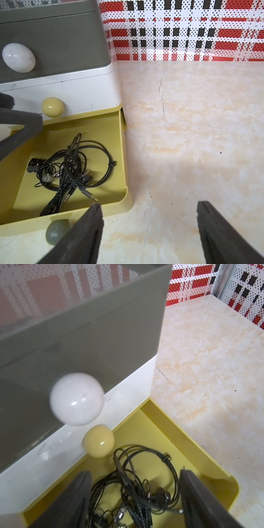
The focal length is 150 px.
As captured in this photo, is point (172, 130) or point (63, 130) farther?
point (63, 130)

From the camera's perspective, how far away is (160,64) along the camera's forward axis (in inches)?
18.90

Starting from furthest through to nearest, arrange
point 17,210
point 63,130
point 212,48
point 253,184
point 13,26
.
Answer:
point 212,48 → point 63,130 → point 17,210 → point 253,184 → point 13,26

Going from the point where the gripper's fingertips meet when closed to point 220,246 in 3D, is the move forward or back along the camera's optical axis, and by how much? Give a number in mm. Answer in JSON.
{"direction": "back", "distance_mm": 27}

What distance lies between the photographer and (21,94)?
0.235 meters

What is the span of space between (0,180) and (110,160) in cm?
16.6

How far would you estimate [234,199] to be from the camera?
0.220m

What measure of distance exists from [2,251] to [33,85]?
225 mm

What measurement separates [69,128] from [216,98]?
14.16 inches

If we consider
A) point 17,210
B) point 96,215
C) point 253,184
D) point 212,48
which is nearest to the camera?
point 96,215

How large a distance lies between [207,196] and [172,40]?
1.505 feet

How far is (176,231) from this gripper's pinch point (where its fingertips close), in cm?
15.3

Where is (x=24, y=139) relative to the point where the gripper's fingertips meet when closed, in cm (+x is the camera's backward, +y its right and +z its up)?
(-6.1, -11.4, 4.3)

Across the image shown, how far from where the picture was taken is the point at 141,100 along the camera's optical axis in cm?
38.6

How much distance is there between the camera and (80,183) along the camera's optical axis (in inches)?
10.16

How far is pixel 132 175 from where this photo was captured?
27.1 cm

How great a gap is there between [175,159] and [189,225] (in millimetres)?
101

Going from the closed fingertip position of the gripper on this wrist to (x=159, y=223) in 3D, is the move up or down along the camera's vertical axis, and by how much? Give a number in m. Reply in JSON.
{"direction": "down", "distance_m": 0.079}

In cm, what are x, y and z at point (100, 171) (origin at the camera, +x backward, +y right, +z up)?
(-28.1, -5.5, -6.8)

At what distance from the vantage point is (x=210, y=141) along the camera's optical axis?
0.939ft

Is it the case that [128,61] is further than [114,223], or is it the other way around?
[128,61]

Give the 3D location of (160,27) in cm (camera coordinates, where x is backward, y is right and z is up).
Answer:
(-45.7, 9.2, 31.1)

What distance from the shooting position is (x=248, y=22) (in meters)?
0.390

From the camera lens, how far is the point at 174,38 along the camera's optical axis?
474mm

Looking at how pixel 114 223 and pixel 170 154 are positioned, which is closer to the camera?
pixel 114 223

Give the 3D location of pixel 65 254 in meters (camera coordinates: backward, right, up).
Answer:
(-0.068, -0.028, -0.049)

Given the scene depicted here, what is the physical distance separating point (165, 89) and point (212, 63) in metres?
0.199
